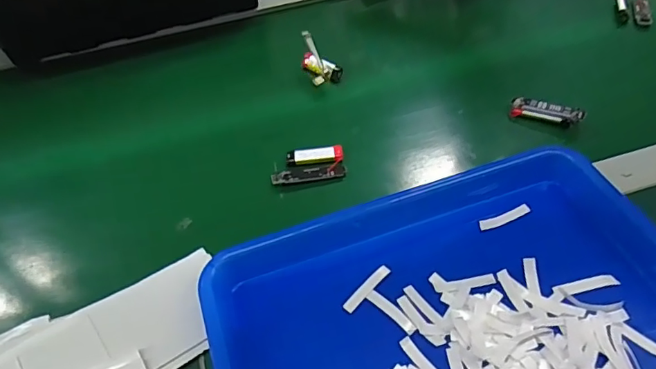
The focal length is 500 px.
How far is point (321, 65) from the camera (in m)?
0.548
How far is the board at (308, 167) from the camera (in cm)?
47.8
